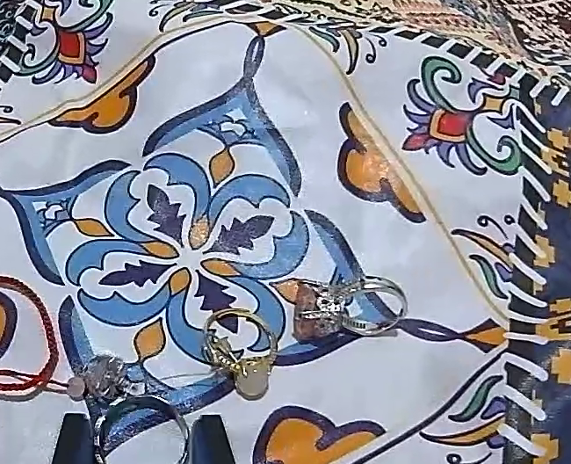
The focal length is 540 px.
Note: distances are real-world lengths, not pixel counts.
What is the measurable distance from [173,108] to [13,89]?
0.069 metres

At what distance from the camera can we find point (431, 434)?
0.420ft

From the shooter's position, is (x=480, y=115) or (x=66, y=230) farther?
(x=480, y=115)

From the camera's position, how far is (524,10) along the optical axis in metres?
0.442

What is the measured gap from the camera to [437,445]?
4.93 inches

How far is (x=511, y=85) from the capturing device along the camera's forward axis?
0.619 feet

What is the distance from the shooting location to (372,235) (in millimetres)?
160

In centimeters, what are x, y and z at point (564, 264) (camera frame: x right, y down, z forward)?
(9.2, 0.7, 16.0)

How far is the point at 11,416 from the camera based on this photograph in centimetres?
11.1

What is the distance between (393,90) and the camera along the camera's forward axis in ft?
0.590

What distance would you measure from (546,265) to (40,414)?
0.153 metres

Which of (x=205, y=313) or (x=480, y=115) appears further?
(x=480, y=115)

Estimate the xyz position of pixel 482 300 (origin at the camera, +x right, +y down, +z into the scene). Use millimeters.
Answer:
(60, 18, 154)

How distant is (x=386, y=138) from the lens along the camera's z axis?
0.173 m

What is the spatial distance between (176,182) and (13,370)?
74mm

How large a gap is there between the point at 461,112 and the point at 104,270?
130 mm

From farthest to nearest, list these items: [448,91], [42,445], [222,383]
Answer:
[448,91]
[222,383]
[42,445]
